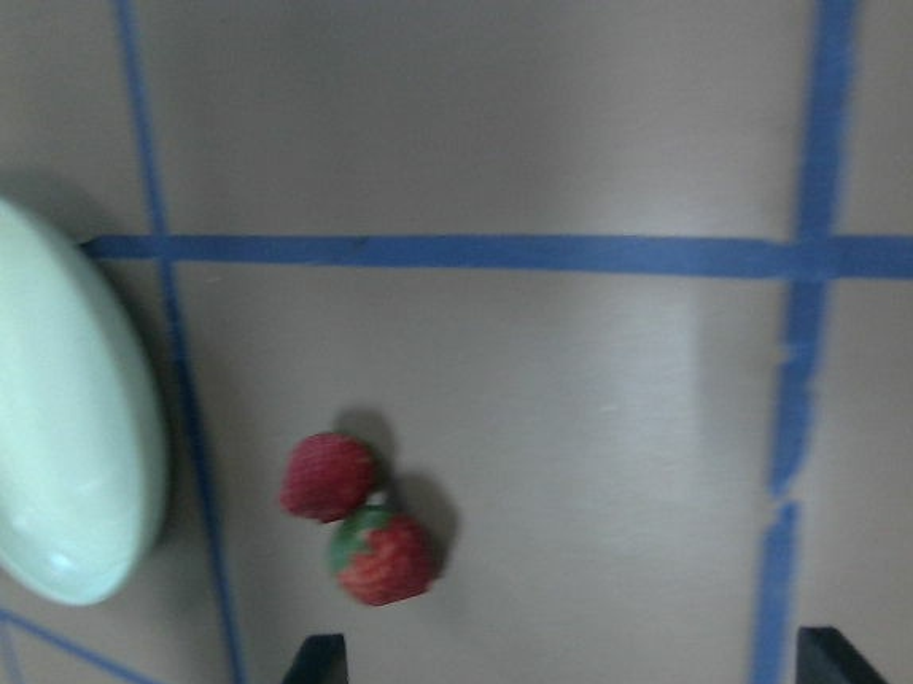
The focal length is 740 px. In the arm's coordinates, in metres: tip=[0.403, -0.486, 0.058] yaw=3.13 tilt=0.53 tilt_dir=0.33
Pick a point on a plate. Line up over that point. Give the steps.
Plate: pixel (83, 436)
Spot straight below the gripper: (662, 527)
Gap right in the picture ≈ -0.276 m
Gap up in the picture ≈ -0.012 m, after correcting for the viewing angle (in raw pixels, the point is above the landing spot)
Picture right, in the arm's axes = (cos(yaw), sin(yaw)) = (cos(3.13), sin(3.13)) = (-1.000, 0.012)
Picture up, in the arm's axes = (-sin(yaw), cos(yaw)) = (-0.012, -1.000)
Move = gap right × picture right + gap up × picture up = -0.276 × (-1.000, 0.012) + (-0.012) × (-0.012, -1.000) = (0.276, 0.009) m
Target = tip + move = (0.403, -0.486) + (0.276, 0.009) = (0.679, -0.477) m
Length of the move = √(0.276² + 0.009²) = 0.276 m
Already lined up (within 0.02 m)? 0.276 ≥ 0.02, so no
